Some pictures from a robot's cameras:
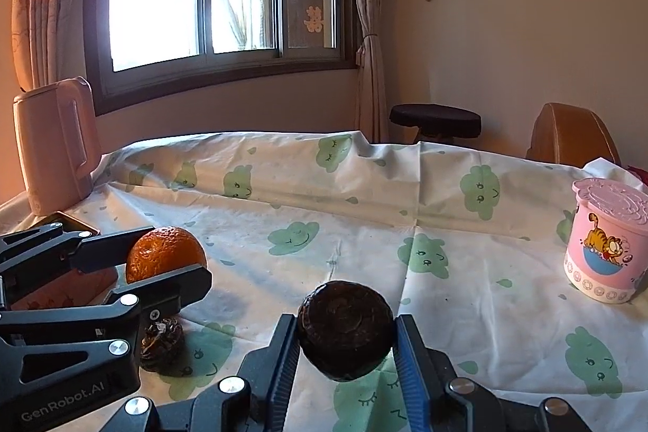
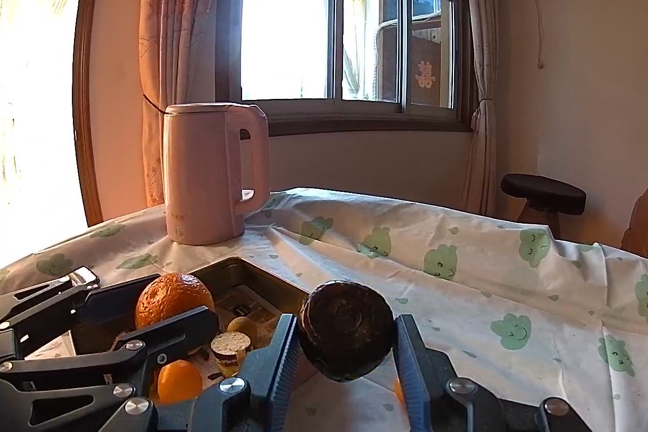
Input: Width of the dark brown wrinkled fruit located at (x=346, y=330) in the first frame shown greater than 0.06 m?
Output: no
